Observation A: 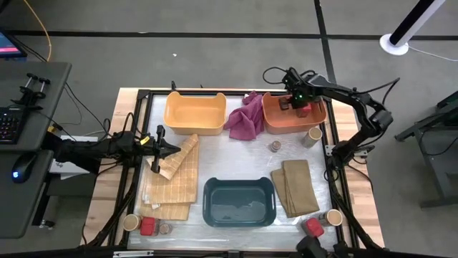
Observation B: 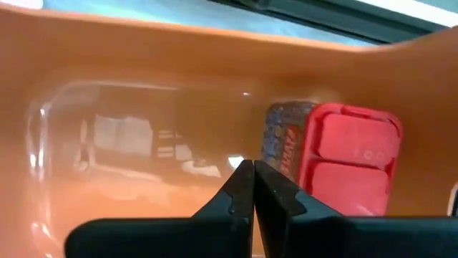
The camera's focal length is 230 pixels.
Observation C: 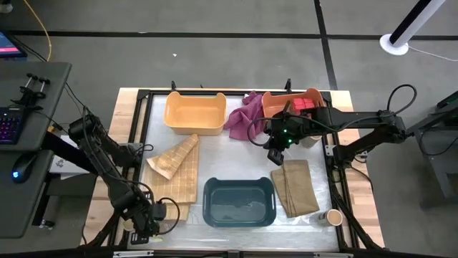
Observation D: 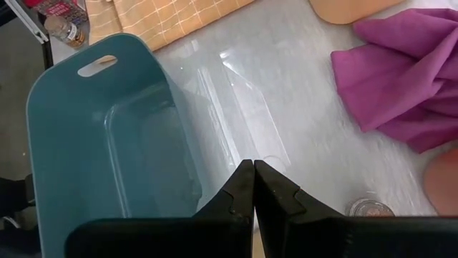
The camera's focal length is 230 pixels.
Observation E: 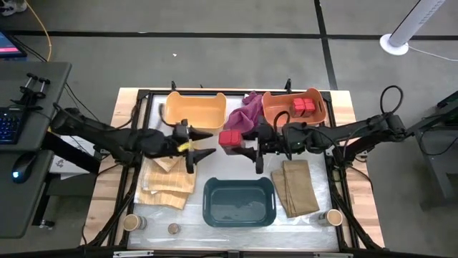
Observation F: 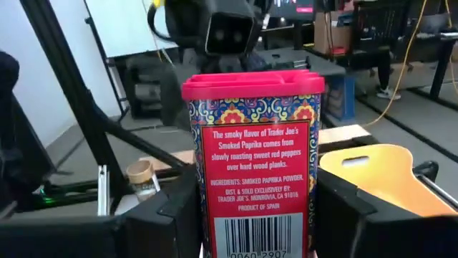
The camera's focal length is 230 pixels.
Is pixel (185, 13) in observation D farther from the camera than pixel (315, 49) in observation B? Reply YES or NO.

YES

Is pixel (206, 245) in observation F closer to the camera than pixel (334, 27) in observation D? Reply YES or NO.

YES

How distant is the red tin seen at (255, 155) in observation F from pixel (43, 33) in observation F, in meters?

about 0.537 metres

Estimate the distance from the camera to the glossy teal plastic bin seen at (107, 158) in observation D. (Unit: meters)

about 0.388 metres

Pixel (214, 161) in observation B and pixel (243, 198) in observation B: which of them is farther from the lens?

pixel (214, 161) in observation B

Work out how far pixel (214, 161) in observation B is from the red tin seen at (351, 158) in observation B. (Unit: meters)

about 0.099 metres

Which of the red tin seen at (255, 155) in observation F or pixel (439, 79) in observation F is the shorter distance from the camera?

the red tin seen at (255, 155) in observation F

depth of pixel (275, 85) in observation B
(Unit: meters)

about 0.173 metres

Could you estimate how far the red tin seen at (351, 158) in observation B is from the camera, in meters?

about 0.109 metres

